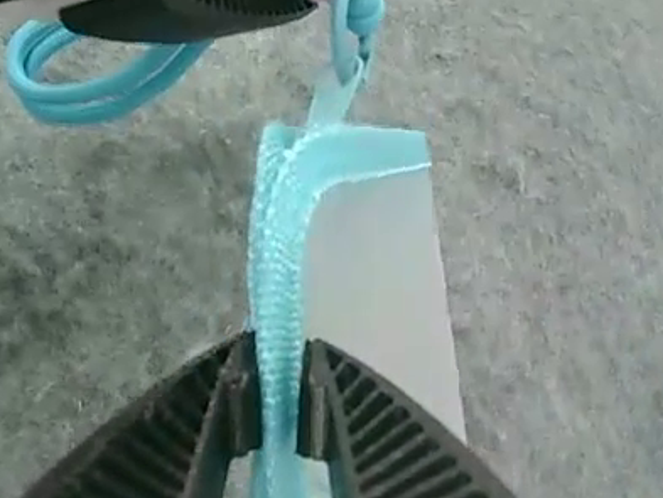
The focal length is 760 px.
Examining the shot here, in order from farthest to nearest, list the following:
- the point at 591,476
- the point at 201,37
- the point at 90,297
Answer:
the point at 591,476, the point at 90,297, the point at 201,37

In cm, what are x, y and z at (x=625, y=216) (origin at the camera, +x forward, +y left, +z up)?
(36.1, -14.0, 1.5)

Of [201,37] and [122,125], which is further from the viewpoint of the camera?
[122,125]

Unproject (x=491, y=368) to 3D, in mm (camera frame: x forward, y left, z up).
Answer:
(304, -64, -48)

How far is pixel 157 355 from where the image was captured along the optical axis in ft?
0.840

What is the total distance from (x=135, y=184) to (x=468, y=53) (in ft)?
0.568

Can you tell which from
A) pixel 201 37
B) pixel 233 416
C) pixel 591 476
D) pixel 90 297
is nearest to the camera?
pixel 233 416

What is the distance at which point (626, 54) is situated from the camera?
403 millimetres

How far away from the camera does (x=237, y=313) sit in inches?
10.69

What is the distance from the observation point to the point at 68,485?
92 millimetres

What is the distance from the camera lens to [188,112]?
0.953 ft

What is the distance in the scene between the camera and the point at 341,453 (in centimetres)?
10.4

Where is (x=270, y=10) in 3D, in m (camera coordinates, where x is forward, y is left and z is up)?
(0.178, 0.014, 0.056)

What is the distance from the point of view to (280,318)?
0.463 feet

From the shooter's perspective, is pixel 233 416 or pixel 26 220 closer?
pixel 233 416

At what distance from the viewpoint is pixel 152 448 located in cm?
10.3

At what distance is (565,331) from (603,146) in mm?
103

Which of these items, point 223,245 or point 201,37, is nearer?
point 201,37

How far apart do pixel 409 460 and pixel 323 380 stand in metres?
0.025

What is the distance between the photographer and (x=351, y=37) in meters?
0.189

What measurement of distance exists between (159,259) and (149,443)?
0.170m

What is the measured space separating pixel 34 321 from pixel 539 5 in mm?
288

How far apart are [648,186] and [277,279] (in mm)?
284
